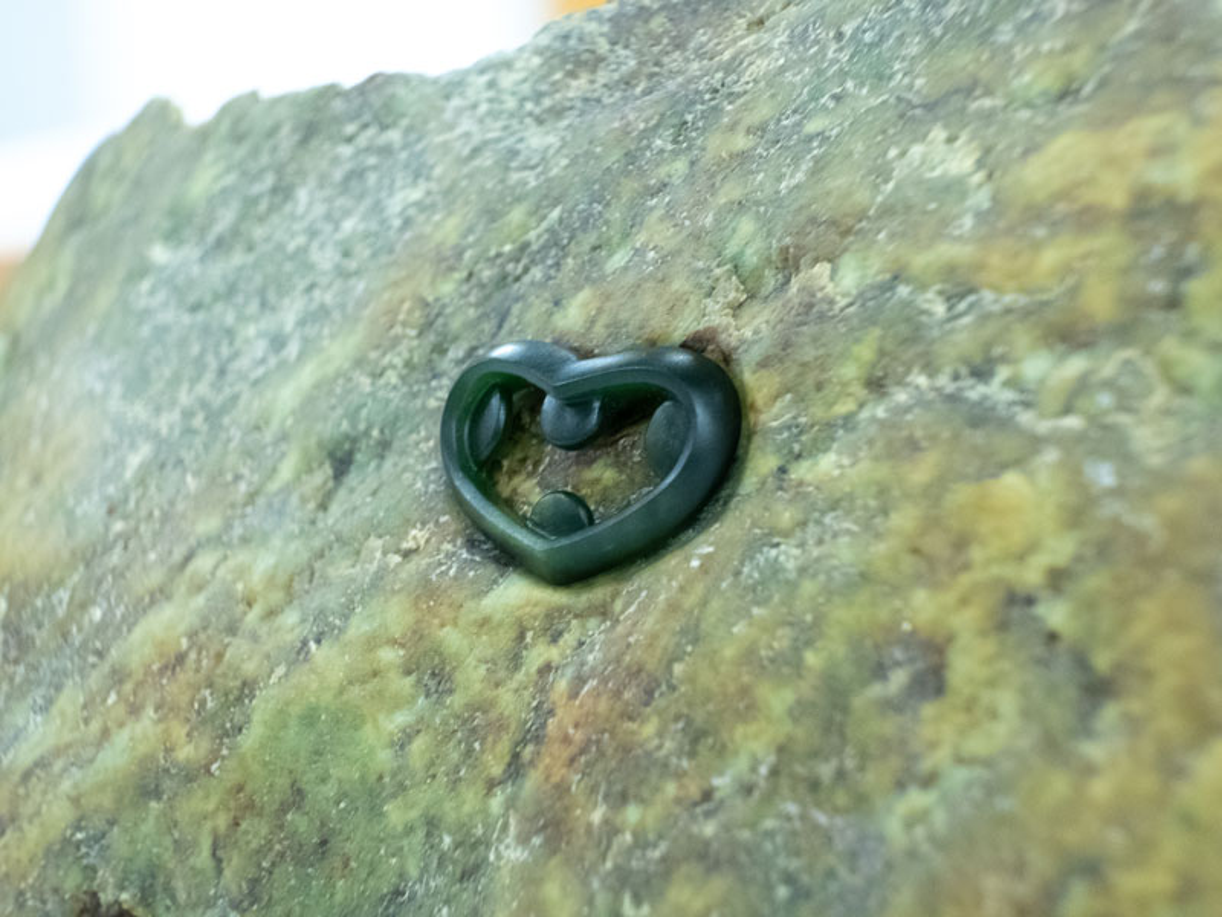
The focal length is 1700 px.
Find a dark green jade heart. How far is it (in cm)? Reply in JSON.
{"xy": [576, 424], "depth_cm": 17.7}
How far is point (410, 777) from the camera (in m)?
0.173
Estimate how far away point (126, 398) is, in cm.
23.1
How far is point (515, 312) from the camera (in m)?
0.196
